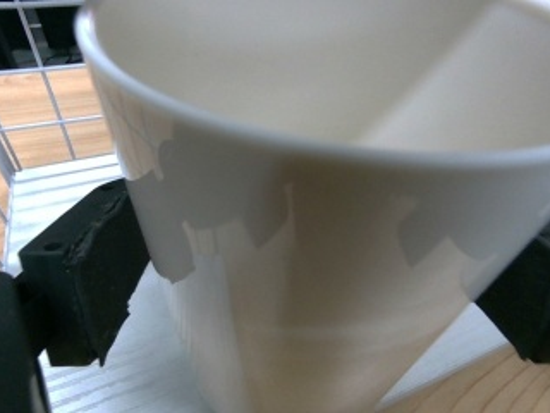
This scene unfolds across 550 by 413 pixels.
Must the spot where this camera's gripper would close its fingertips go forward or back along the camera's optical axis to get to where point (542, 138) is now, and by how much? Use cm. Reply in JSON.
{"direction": "back", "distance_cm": 5.7}

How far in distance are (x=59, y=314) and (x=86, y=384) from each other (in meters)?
0.067

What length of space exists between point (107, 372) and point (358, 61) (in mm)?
114

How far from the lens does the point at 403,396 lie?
0.128 metres

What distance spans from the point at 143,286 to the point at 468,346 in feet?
0.385

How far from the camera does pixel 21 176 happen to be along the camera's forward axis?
18.4 cm

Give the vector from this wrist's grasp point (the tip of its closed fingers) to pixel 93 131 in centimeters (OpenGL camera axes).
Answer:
(-11.9, 4.7, -11.3)

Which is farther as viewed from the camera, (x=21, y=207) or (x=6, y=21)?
(x=6, y=21)

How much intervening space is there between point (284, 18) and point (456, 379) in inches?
5.27

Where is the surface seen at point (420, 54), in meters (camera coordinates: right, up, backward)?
(0.029, 0.030, -0.074)

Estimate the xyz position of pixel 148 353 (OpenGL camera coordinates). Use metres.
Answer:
(-0.041, -0.048, -0.120)

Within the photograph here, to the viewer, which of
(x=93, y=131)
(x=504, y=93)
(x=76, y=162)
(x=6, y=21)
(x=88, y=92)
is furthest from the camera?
(x=6, y=21)

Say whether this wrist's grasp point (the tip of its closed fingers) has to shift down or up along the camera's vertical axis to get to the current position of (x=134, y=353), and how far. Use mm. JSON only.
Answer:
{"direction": "down", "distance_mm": 46}

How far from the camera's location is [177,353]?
4.78 inches

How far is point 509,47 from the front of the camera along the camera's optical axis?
0.060m

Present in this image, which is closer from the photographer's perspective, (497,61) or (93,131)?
(497,61)

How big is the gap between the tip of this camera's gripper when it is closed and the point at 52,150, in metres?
0.170

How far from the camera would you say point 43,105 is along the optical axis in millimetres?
246

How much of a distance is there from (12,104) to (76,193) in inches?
4.84

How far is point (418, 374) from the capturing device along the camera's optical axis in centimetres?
12.6

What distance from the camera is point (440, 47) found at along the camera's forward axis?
0.232ft

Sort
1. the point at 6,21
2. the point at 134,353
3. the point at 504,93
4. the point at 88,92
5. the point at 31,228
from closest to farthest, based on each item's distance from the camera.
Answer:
1. the point at 504,93
2. the point at 134,353
3. the point at 31,228
4. the point at 88,92
5. the point at 6,21

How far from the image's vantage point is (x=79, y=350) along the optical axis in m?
0.063

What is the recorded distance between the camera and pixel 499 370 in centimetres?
13.8

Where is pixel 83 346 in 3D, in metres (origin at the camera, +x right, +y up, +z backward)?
(-0.033, -0.024, -0.063)

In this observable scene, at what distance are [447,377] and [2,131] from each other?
214 mm

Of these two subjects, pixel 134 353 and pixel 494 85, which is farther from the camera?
pixel 134 353
